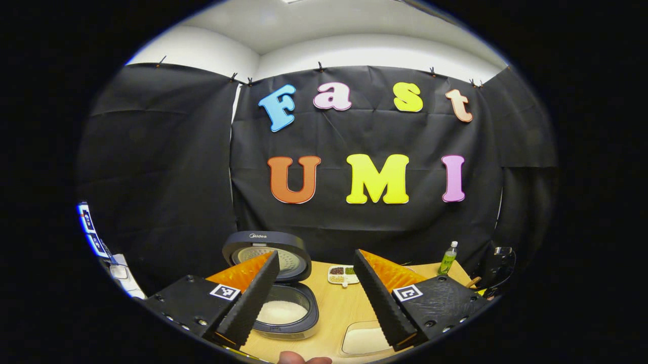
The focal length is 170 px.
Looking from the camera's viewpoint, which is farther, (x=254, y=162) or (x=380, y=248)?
(x=254, y=162)

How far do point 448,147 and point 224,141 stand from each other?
4.296 feet

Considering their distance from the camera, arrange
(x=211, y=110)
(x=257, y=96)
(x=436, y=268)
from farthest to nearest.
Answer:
(x=257, y=96), (x=211, y=110), (x=436, y=268)

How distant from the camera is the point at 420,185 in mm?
722

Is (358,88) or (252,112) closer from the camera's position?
(358,88)

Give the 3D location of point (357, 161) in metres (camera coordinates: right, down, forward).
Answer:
(0.174, -0.132, 0.801)

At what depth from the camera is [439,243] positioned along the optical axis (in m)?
0.658

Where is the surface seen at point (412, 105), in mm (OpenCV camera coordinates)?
(509, -508, 708)

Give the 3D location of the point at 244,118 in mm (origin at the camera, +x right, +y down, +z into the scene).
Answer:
(-514, -492, 892)

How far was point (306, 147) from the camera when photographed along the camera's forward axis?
33.78 inches

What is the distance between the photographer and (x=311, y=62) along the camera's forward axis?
32.68 inches

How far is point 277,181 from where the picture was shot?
0.890 meters

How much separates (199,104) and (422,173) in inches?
52.73

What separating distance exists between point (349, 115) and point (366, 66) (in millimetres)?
443

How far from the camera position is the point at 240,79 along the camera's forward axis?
2.707 feet

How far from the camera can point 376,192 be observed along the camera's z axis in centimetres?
78.5

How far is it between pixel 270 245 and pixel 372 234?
631 millimetres

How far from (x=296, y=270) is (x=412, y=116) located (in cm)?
94.9

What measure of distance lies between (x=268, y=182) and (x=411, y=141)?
83.6cm

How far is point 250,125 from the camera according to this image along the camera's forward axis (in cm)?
89.7

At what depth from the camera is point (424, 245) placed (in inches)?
27.22

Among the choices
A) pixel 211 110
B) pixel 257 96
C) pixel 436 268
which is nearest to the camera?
pixel 436 268
